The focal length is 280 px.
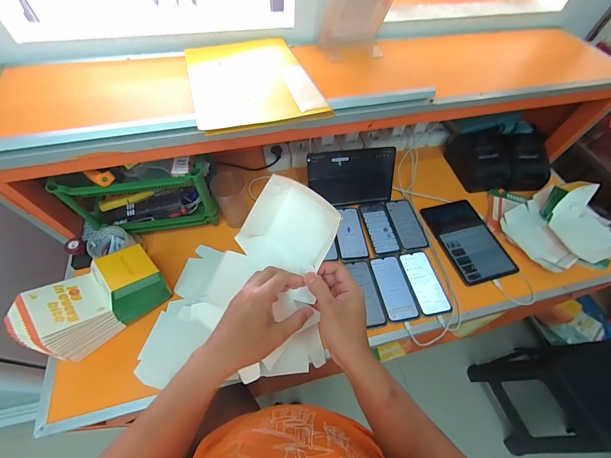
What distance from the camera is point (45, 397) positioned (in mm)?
560

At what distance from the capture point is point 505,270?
74.2 centimetres

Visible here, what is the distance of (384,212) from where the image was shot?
32.53 inches

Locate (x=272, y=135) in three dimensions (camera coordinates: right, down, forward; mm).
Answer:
(-68, -192, 579)

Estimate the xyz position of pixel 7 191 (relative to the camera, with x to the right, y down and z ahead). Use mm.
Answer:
(-551, -69, 524)

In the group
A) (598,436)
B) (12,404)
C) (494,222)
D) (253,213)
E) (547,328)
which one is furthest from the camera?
(547,328)

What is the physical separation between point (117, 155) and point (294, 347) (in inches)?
19.95

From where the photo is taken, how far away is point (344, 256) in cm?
75.4

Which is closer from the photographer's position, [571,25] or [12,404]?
[571,25]

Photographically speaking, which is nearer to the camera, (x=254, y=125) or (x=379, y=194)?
(x=254, y=125)

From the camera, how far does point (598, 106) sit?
30.62 inches

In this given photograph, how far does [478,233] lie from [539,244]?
17.7cm

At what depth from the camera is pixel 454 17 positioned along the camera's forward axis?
2.575ft

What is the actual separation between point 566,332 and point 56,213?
79.57 inches

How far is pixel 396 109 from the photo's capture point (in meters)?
0.614

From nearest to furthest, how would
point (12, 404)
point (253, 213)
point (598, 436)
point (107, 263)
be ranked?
point (253, 213) < point (107, 263) < point (598, 436) < point (12, 404)

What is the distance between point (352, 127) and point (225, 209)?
35.9 cm

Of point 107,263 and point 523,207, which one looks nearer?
point 107,263

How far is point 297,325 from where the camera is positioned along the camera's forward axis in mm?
355

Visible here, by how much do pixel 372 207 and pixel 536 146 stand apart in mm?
601

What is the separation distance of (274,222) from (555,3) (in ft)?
3.626

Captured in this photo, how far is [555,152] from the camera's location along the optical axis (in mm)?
921

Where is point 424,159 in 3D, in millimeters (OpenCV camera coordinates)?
(436, -255, 1036)
